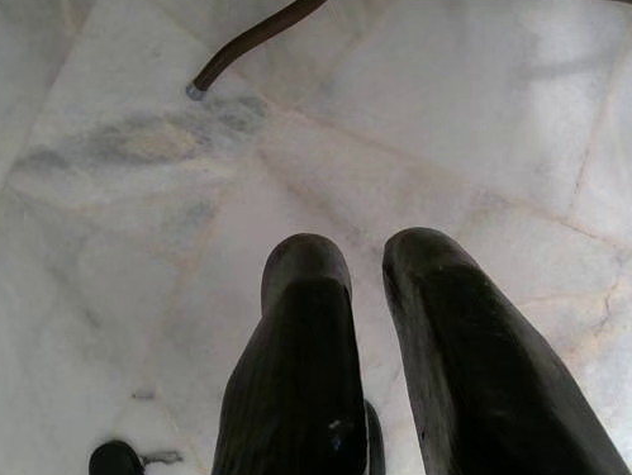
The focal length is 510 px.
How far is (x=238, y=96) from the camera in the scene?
0.71 m

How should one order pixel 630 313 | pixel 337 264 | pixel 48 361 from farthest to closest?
pixel 48 361
pixel 630 313
pixel 337 264

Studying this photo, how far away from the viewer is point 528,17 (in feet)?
2.22

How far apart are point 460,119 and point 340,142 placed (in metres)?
0.16

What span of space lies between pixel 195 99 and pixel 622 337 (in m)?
0.63

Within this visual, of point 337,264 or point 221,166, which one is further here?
point 221,166

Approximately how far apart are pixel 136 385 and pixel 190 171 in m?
0.30

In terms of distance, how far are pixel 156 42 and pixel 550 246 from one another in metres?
0.61

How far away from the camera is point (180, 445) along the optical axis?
0.65 m

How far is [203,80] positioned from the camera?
677mm

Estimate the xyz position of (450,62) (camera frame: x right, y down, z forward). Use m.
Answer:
(0.179, -0.234, 0.683)

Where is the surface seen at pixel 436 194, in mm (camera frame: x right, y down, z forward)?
(155, -55, 661)

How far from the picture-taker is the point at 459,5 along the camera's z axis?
0.69 metres

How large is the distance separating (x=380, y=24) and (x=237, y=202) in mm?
314

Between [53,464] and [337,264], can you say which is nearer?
[337,264]

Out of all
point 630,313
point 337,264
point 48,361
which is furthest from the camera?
point 48,361

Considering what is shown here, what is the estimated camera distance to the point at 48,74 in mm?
772

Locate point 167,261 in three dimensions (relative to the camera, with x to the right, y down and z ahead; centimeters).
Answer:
(-20.2, 3.3, 68.8)

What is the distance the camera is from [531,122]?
65.7 cm

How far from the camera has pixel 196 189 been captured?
69.8 centimetres

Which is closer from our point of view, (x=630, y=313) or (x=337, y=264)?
(x=337, y=264)

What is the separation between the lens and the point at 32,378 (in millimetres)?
689

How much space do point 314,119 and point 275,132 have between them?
0.06m
